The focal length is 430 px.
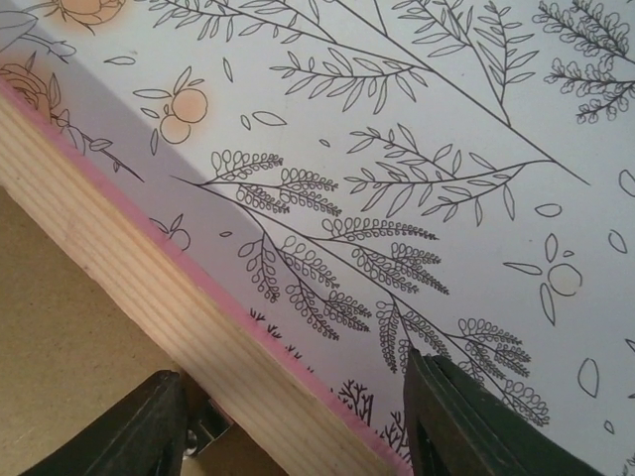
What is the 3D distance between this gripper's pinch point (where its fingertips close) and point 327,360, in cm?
1.5

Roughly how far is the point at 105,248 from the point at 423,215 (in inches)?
3.01

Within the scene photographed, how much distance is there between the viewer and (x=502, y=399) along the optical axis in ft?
0.350

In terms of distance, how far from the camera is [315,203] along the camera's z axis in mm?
111

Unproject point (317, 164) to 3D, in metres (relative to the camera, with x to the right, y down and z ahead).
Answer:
(0.000, -0.019, 0.112)

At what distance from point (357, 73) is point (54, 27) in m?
0.087

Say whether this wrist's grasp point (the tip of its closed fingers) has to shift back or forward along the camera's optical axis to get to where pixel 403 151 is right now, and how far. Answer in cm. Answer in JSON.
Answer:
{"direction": "forward", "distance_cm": 1.8}

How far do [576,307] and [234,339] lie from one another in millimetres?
84

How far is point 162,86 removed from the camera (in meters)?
0.114

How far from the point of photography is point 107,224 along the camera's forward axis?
0.293 ft

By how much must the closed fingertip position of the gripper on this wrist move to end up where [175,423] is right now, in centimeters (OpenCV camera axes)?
(-2.6, 0.6, -0.4)

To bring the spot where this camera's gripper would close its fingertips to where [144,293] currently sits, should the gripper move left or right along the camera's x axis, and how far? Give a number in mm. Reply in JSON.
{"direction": "left", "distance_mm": 32}

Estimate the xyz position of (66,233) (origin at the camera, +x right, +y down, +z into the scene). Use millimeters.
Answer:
(-55, -1, 90)

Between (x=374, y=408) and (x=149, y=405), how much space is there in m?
0.055

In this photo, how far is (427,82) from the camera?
11.5cm

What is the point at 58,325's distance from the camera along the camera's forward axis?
0.099 m

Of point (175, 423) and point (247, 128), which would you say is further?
point (247, 128)

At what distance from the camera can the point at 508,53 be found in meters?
0.116

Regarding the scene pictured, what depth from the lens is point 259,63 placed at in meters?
0.115

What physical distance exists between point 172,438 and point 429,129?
0.096 m

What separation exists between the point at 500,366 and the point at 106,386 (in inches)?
3.78

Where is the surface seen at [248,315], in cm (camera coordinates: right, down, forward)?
(-1.8, 2.0, 10.8)

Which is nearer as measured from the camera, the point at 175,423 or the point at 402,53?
the point at 175,423

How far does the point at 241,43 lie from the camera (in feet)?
0.378

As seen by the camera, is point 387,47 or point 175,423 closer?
point 175,423
